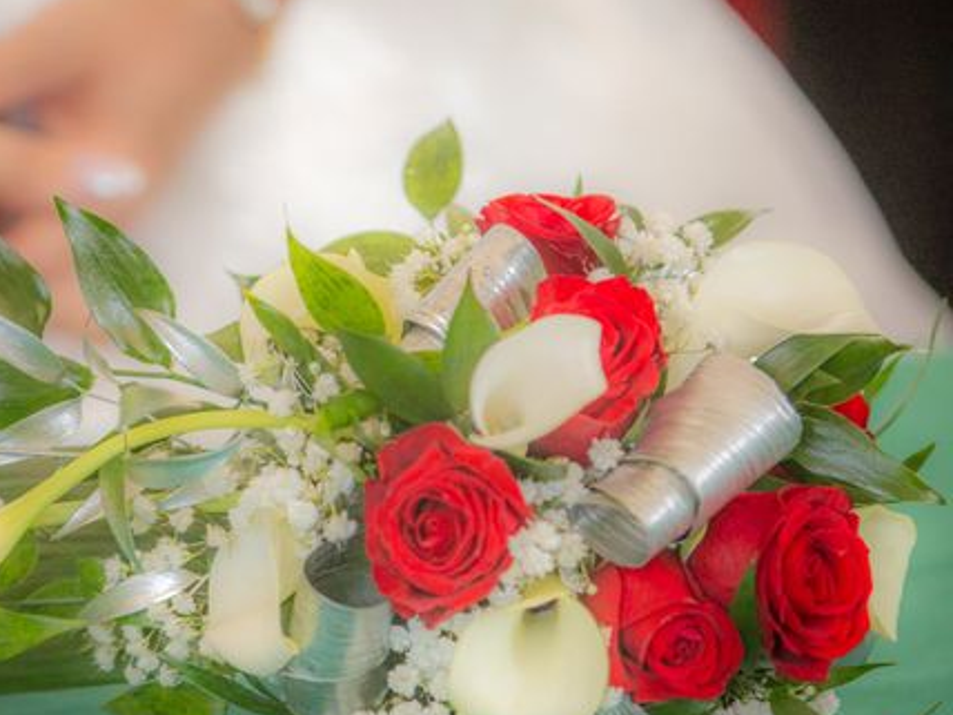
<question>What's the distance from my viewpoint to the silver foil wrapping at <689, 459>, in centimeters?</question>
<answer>64.6 centimeters</answer>
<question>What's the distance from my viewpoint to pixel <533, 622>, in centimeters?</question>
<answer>65.2 centimeters</answer>
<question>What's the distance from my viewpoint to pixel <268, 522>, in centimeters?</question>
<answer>65.9 centimeters</answer>
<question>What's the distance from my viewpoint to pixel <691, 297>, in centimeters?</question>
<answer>70.1 centimeters</answer>
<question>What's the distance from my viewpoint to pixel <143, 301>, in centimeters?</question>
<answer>68.8 centimeters</answer>
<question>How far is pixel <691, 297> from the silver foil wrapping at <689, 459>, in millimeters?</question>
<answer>73 millimeters</answer>
